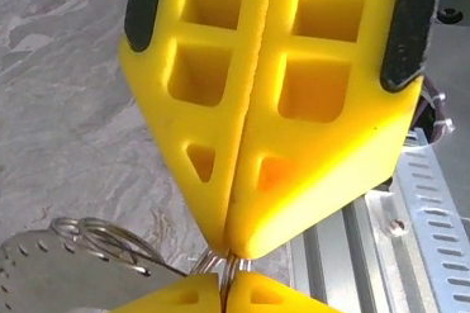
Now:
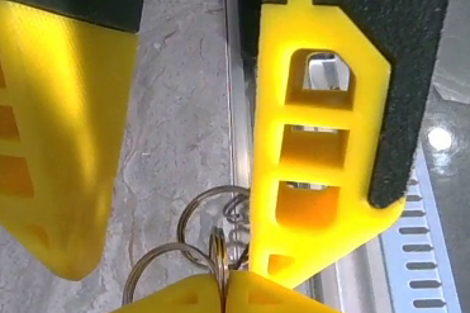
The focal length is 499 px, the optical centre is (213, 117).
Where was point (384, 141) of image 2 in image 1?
moved
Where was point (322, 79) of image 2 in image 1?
[381, 210]
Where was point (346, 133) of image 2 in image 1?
moved
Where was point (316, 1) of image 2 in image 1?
moved
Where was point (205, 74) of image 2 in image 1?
hidden
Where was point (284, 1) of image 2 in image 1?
moved
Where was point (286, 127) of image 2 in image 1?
moved
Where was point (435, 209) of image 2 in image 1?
out of view
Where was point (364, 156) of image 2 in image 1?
moved
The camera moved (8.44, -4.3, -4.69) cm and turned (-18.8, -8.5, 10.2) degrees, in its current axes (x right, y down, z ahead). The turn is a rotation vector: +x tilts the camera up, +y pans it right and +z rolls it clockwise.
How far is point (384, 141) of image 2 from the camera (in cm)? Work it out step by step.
In image 1: it moved, so can't triangulate
Depth by eye ≈ 7.8 cm
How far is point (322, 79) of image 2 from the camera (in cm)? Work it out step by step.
In image 1: (381, 210)
Lens distortion: small
Corrected for the turn = (381, 210) rotated by (18.8, 8.5, -10.2) degrees = (469, 5)
Shift in x = 469 - 322 = 147 px
Pixels from centre = 469 - 213 = 256 px
Depth = (focal length · move right - pixels from centre · move ahead) / shift = (499 · 8.44 - 256 · (-4.69)) / 147 = (4211.56 - (-1200.64)) / 147 = 5412.2 / 147 = 36.8 cm
